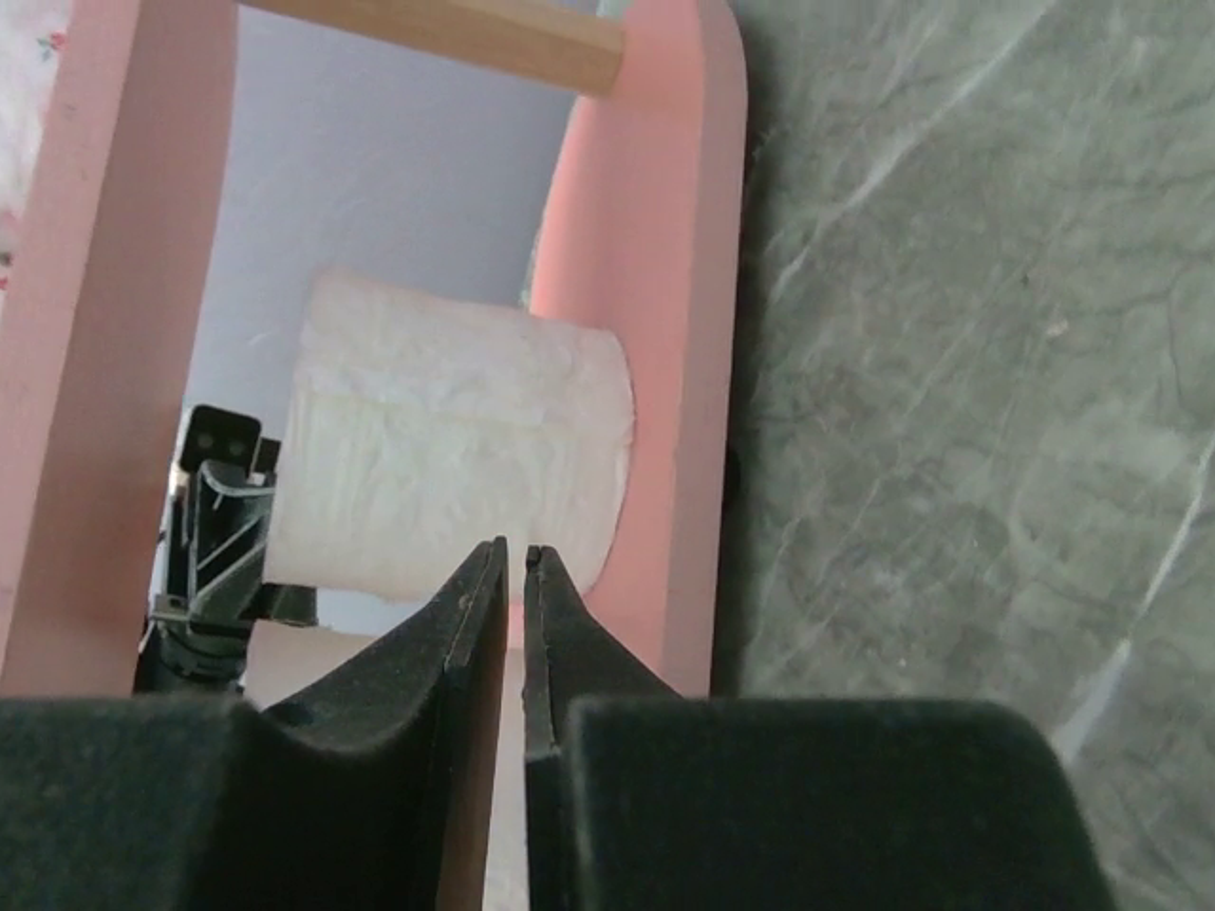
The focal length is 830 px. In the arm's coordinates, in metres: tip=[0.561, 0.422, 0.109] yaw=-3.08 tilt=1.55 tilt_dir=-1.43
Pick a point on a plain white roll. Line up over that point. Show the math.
Plain white roll: pixel (456, 445)
Where the gripper would land: (909, 617)
Gap right in the picture ~ -0.064 m
Gap up in the picture ~ 0.069 m
Picture right, in the arm's axes = (cos(yaw), sin(yaw)) = (cos(-3.08), sin(-3.08)) = (-0.998, -0.062)
Picture up, in the arm's axes = (-sin(yaw), cos(yaw)) = (0.062, -0.998)
Move = gap right * picture right + gap up * picture up = -0.064 * (-0.998, -0.062) + 0.069 * (0.062, -0.998) = (0.068, -0.065) m
New position = tip + move = (0.561, 0.422) + (0.068, -0.065) = (0.629, 0.357) m
Distance to move = sqrt(0.068**2 + (-0.065)**2) = 0.094 m
Lined up before moving (within 0.02 m)? 0.094 >= 0.02, so no
